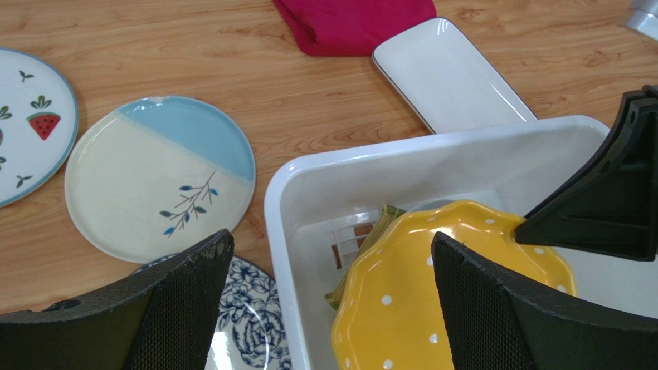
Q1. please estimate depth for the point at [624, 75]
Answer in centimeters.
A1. 61.7 centimeters from the camera.

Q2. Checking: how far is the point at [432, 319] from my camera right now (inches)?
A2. Its depth is about 10.6 inches.

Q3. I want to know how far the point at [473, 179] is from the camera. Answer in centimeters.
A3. I'd estimate 41.6 centimeters.

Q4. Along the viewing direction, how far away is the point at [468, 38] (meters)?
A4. 0.588 meters from the camera.

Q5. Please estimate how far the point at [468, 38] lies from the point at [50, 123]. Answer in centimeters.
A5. It's about 60.0 centimeters.

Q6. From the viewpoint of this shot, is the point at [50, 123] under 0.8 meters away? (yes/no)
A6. Yes.

